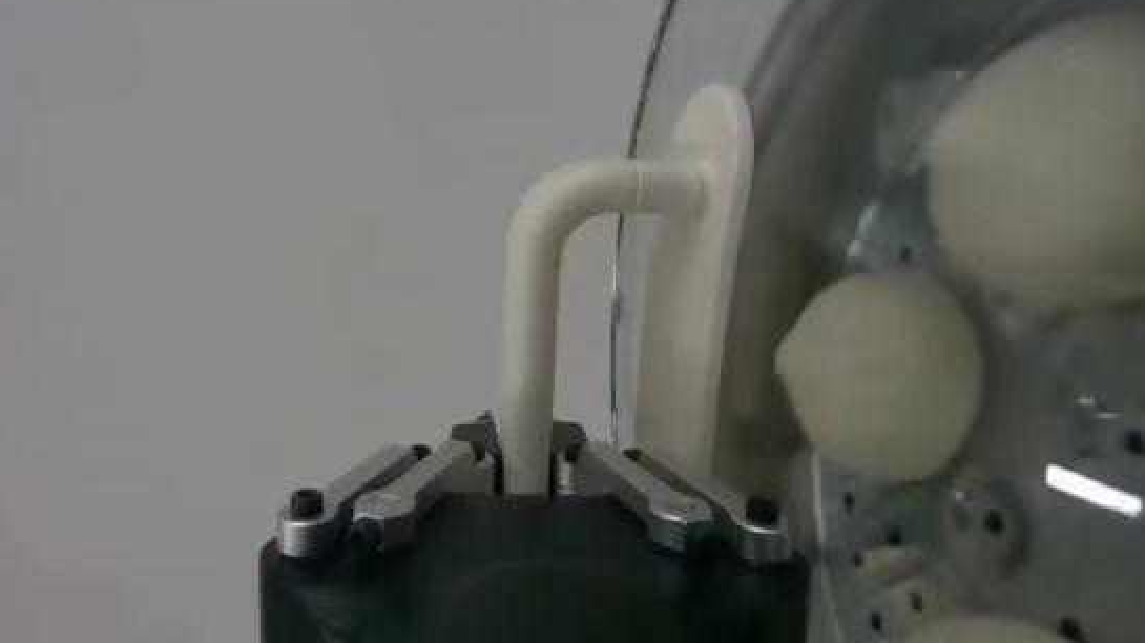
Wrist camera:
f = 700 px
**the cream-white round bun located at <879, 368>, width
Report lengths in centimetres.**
Probably around 6.5 cm.

